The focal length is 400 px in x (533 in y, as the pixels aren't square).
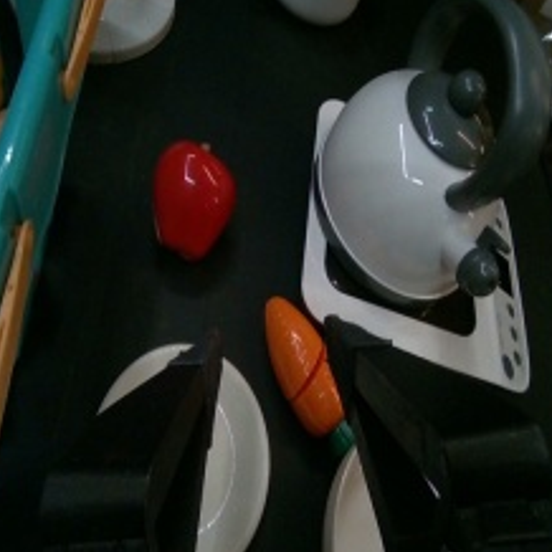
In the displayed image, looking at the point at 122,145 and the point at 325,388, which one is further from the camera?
the point at 122,145

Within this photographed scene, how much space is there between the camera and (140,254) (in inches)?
10.15

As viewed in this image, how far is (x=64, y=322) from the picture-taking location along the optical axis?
0.750 ft

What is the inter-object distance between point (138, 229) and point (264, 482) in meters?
0.147

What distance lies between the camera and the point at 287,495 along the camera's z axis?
0.754 ft

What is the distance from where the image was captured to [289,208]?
0.299 m

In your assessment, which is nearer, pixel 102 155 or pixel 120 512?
pixel 120 512

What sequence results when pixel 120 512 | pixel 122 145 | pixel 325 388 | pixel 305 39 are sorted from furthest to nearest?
pixel 305 39, pixel 122 145, pixel 325 388, pixel 120 512

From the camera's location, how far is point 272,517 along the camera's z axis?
22.4 centimetres

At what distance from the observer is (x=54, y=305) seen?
232 mm

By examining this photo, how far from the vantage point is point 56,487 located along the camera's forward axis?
6.9 centimetres

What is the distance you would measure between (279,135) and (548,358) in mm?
249

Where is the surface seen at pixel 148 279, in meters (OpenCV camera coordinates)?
(-0.082, 0.002, 0.253)

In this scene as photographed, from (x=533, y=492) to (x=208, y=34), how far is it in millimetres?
345

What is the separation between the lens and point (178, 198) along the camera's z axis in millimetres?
240

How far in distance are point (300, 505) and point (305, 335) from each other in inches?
2.92

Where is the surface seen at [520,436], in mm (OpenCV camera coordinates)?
(45, 22, 74)

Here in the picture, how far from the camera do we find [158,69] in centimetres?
31.6

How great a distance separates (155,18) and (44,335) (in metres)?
0.213

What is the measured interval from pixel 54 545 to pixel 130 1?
1.107ft

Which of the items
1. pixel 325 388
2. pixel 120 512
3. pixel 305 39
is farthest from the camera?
pixel 305 39

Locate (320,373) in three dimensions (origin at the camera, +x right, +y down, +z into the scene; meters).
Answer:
(0.025, 0.041, 0.222)
